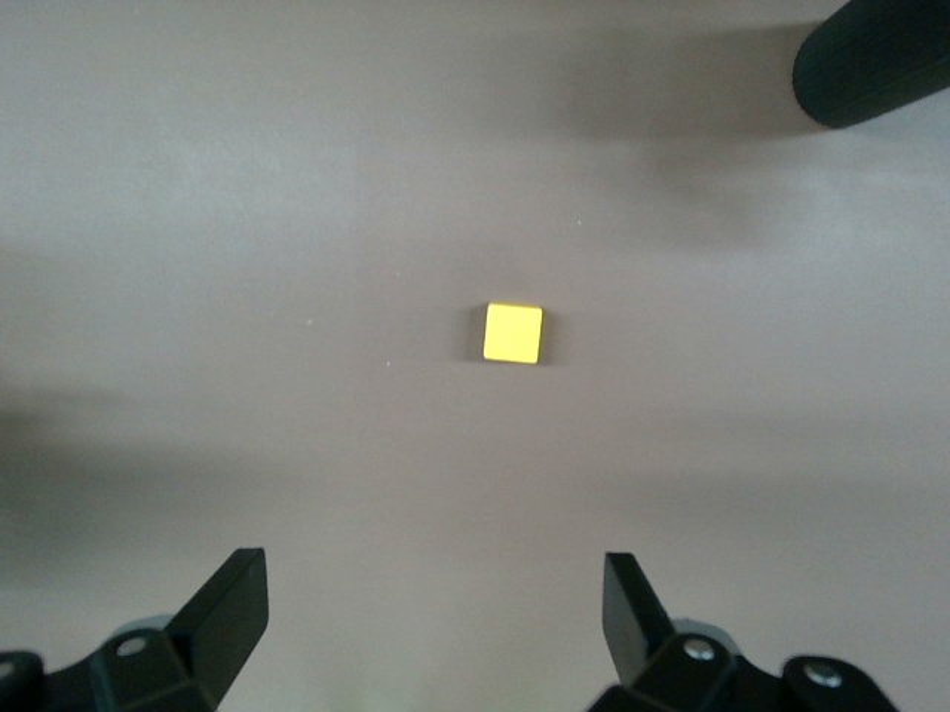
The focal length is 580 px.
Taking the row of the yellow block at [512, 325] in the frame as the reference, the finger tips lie below it.
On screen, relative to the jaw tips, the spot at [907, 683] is lower.
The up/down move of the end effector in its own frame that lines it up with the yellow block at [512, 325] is 1.9 in up.
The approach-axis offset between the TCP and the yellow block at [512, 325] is 14.3 in.
